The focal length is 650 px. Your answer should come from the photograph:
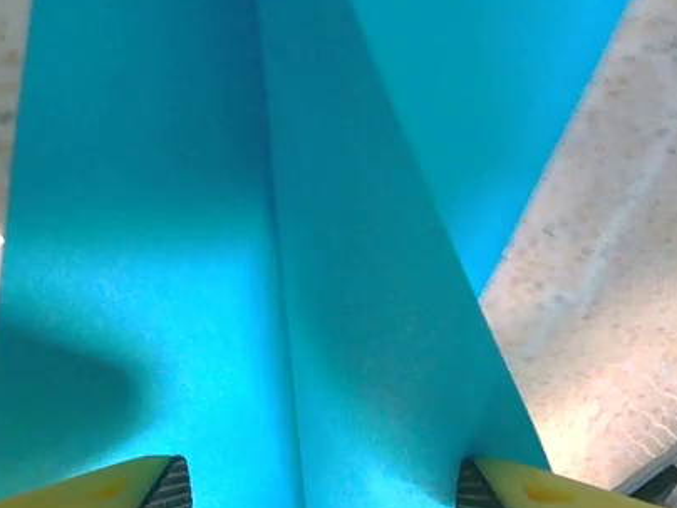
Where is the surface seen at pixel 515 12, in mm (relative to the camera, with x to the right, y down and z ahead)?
(27, -37, 100)

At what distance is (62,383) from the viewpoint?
0.08 m

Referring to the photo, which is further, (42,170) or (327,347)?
(327,347)

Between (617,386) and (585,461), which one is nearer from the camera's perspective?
(617,386)

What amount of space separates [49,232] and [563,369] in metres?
0.18

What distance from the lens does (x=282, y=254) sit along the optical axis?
9.4 cm

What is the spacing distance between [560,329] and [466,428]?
0.09 metres

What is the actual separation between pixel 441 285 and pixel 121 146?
0.178ft

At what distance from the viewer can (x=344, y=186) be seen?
0.09m

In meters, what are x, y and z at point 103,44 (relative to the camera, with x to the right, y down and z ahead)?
(-0.023, -0.021, 0.064)

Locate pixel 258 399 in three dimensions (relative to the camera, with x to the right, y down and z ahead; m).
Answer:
(-0.013, 0.024, 0.109)

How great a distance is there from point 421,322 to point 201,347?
0.03 metres

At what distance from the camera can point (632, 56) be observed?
5.16 inches

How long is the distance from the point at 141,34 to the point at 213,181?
0.069ft

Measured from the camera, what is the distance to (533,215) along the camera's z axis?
142 millimetres

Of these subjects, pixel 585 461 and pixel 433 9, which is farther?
pixel 585 461

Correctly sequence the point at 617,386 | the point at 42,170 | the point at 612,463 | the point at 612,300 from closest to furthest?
the point at 42,170, the point at 612,300, the point at 617,386, the point at 612,463

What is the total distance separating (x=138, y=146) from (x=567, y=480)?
6.5cm

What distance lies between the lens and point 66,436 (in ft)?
0.29

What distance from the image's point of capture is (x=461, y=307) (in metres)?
0.10

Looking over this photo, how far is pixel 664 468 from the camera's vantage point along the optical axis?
0.49m

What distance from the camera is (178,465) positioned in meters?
0.09

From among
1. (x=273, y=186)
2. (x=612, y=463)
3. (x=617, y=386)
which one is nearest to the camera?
(x=273, y=186)
